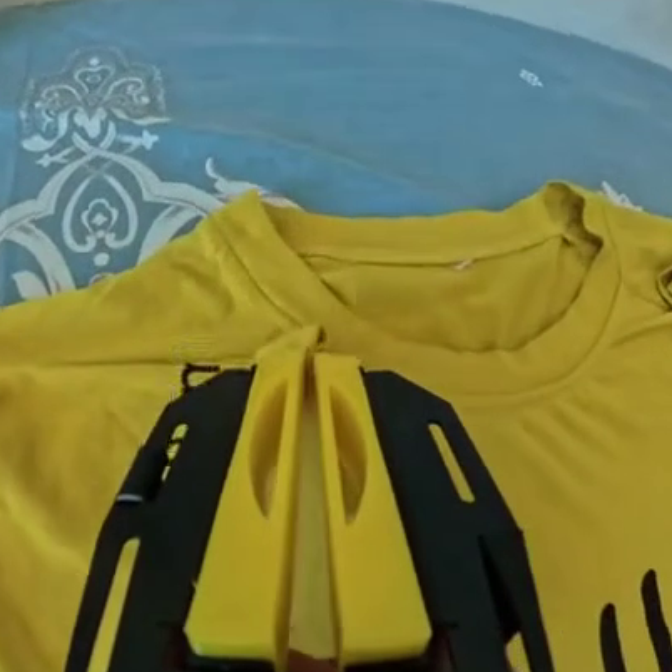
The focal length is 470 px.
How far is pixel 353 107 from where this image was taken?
39.0 cm

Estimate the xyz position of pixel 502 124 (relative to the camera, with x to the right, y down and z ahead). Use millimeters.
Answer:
(166, -211, 430)

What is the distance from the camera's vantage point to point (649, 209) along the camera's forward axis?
17.25 inches

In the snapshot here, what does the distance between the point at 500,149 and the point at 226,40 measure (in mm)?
282

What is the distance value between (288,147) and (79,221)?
0.545 ft

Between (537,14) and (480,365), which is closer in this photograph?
(480,365)

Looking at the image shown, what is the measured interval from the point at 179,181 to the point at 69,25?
27.5cm

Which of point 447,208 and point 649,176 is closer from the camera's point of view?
point 447,208

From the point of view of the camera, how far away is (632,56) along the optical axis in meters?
0.646

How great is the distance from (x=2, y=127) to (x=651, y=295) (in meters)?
0.569

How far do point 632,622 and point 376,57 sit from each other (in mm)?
527

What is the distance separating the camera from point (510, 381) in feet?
0.991

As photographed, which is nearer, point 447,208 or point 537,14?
point 447,208

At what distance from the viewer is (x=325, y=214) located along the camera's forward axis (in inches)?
13.05

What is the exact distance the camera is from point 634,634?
0.229 meters

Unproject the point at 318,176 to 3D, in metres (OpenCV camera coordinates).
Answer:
(-0.012, -0.121, 0.345)

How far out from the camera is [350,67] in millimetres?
416

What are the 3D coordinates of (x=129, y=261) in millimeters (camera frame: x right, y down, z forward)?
(-132, -50, 283)

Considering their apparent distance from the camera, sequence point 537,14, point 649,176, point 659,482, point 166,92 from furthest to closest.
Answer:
point 537,14 → point 649,176 → point 166,92 → point 659,482

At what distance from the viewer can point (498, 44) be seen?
1.677 feet

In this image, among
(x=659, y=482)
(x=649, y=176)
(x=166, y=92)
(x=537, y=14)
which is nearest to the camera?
(x=659, y=482)

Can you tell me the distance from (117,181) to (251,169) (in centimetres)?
9.9

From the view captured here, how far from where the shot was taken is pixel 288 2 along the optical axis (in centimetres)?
45.8
